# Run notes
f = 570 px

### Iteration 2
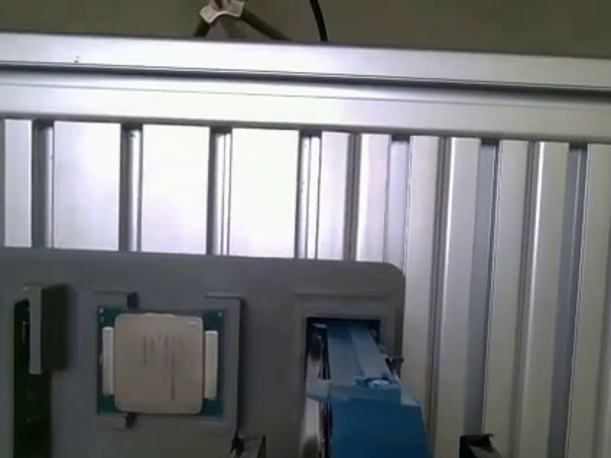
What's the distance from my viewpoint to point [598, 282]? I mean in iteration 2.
It's 25.2 cm away.

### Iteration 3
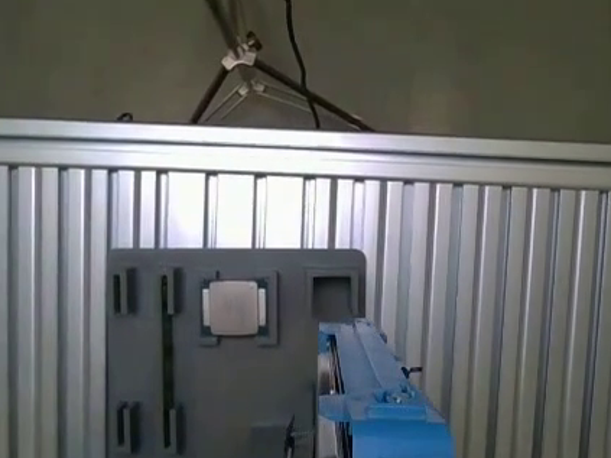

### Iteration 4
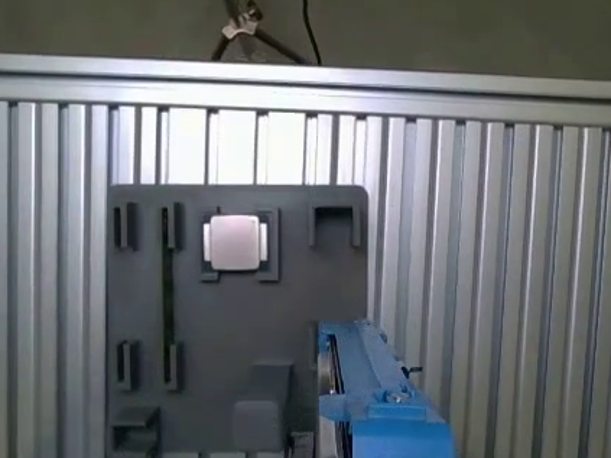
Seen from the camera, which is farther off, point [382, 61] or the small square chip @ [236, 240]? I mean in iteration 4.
Point [382, 61].
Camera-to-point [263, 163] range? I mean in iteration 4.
Point [263, 163] sits about 46.1 cm away.

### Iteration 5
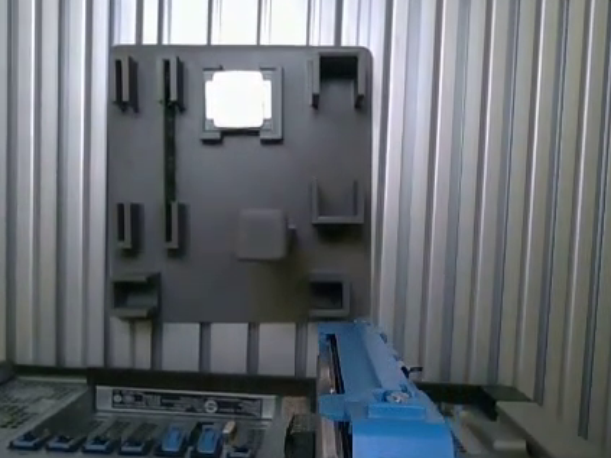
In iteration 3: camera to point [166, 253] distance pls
About 45.0 cm from the camera.
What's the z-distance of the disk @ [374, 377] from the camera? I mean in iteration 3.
It's about 13.6 cm away.
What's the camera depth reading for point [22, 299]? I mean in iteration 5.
Point [22, 299] sits about 45.9 cm away.
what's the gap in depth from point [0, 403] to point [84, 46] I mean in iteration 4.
It's 80.6 cm deeper.
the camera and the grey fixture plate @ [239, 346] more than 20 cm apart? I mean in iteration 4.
Yep.
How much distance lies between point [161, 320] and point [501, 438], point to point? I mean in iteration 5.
27.0 cm or so.
